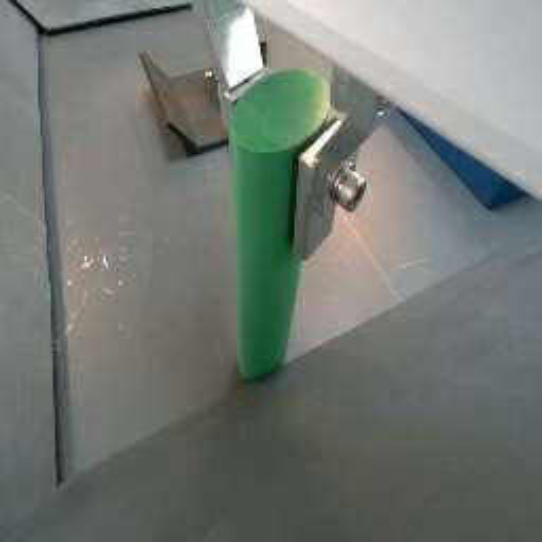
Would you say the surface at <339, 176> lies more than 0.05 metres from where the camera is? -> yes
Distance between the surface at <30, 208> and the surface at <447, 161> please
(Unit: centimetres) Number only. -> 40.2
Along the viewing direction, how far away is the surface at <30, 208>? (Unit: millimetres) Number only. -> 280
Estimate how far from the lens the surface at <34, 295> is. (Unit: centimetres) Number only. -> 23.9
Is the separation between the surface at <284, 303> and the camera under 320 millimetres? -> yes
